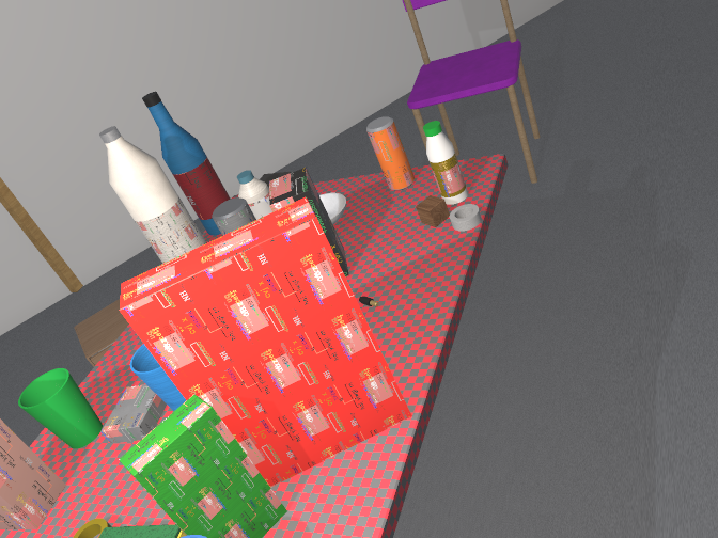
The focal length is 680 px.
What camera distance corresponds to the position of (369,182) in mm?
1382

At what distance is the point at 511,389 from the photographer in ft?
6.36

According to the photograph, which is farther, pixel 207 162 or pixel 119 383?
pixel 207 162

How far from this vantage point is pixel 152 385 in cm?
93.7

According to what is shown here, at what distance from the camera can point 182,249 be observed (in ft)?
4.12

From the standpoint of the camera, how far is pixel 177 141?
1335 mm

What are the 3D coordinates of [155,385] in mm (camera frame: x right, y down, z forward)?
(-272, 157, 934)

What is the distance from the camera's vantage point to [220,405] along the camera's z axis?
0.75 metres

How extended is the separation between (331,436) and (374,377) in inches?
3.64

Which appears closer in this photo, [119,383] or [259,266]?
[259,266]

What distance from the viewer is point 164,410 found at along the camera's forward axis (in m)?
1.03

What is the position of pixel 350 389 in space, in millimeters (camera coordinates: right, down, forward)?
(-9, 138, 789)

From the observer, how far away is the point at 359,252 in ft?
3.88

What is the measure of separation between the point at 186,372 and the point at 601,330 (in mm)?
1551

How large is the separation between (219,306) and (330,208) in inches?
26.12

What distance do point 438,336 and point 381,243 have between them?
0.29m
